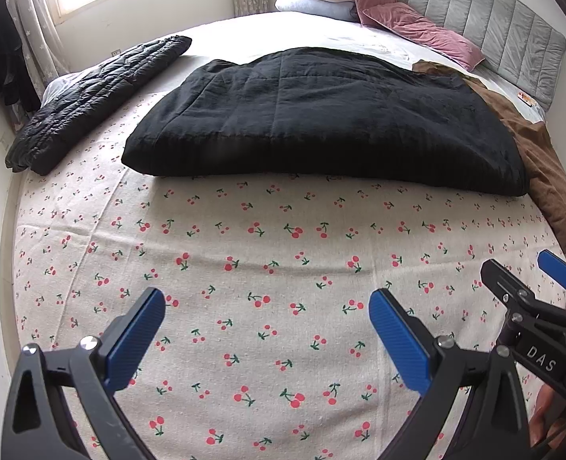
Which sits in front relative to the camera, the spot at (95, 161) or the spot at (113, 241)? The spot at (113, 241)
Distance from the spot at (161, 187) to the spot at (113, 241)? No need to be exact. 0.08 metres
how far is the spot at (95, 161) from the spot at (366, 303) in real life
No need to be exact. 0.40 metres
Let me know the depth of the spot at (161, 231). No need to be exact. 0.22 metres
For this image, is the spot at (161, 187) less than 0.58 metres away from the camera? Return a boolean. True
How far off is the spot at (226, 366) from whoever took this picture? No need to be exact. 0.16 metres
